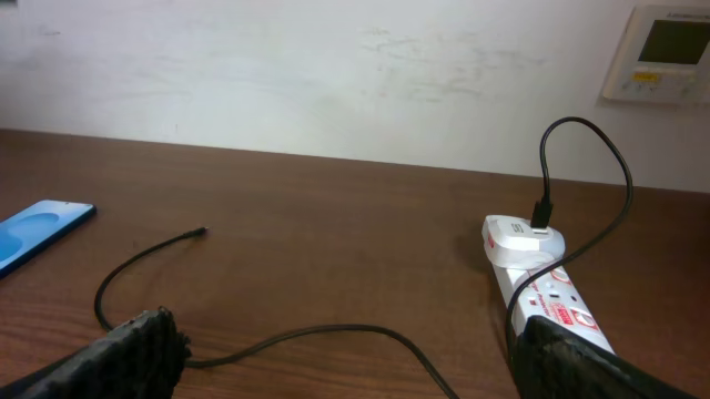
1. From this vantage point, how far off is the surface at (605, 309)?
~346 mm
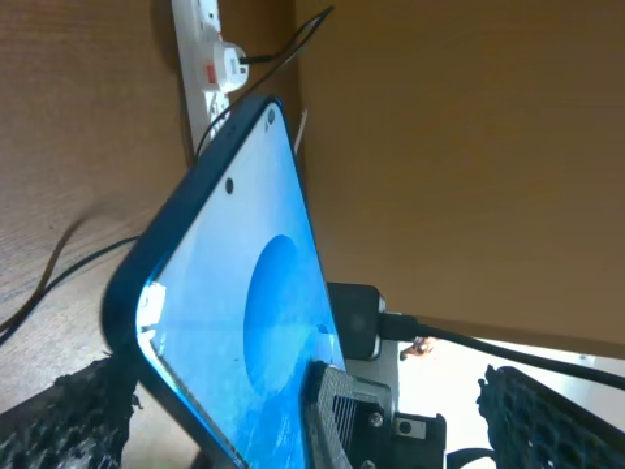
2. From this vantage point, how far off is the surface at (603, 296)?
~772 mm
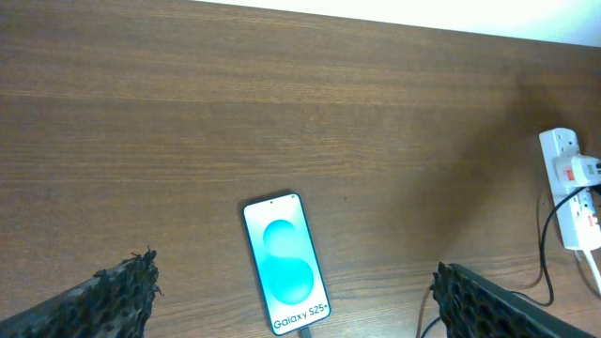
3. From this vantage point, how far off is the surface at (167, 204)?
~357 mm
